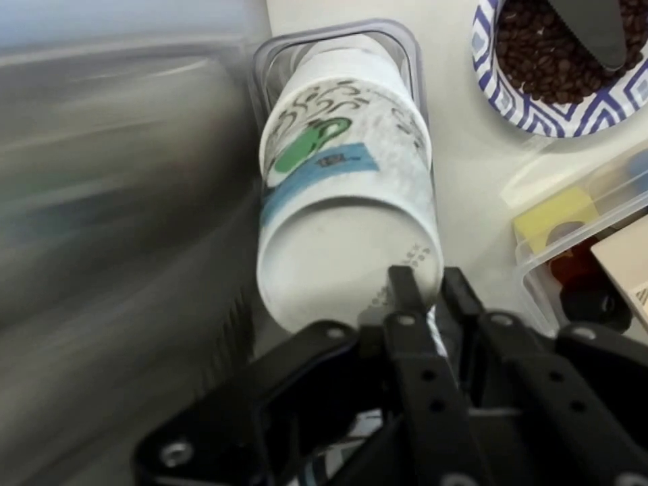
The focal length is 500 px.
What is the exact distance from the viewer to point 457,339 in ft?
0.465

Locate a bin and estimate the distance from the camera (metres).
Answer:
(414, 55), 0.301 metres

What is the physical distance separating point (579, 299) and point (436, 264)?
33.2cm

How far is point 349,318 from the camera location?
0.561 ft

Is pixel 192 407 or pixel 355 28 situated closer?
pixel 192 407

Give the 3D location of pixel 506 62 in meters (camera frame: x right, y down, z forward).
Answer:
(0.141, -0.140, 0.381)

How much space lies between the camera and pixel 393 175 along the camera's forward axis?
166 mm

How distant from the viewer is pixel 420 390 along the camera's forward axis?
9.2 cm

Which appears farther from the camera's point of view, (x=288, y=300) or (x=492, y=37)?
(x=492, y=37)

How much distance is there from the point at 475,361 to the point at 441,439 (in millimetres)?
56

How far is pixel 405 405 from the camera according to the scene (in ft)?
0.292

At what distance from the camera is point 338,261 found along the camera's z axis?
0.164 metres

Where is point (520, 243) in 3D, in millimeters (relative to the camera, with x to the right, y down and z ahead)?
(166, 0, 416)

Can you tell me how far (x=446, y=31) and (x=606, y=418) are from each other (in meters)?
0.363

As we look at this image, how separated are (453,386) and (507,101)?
33.0cm

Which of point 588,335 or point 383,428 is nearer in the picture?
point 383,428

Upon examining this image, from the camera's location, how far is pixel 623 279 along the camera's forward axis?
354 millimetres

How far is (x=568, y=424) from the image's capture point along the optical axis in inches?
3.25
